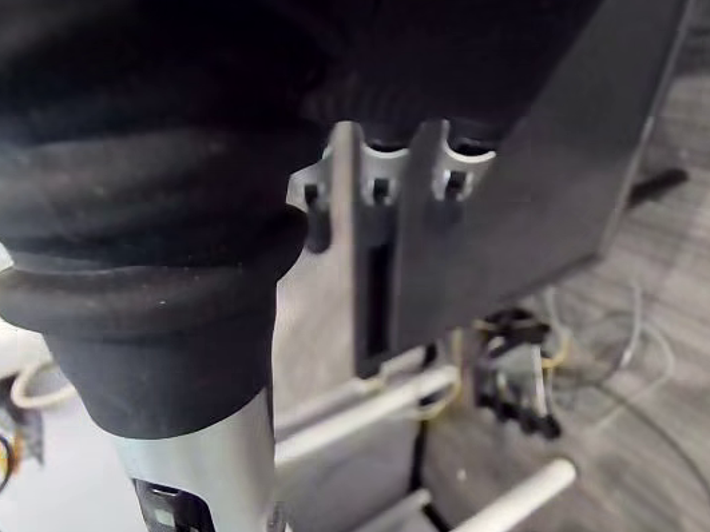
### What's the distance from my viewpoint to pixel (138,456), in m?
about 0.072 m

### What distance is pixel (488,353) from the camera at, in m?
about 0.976 m

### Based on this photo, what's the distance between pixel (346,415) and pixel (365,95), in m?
about 1.100 m

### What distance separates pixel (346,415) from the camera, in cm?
about 107.8 cm

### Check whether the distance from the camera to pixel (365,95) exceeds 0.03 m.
yep

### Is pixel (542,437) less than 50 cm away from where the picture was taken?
nope

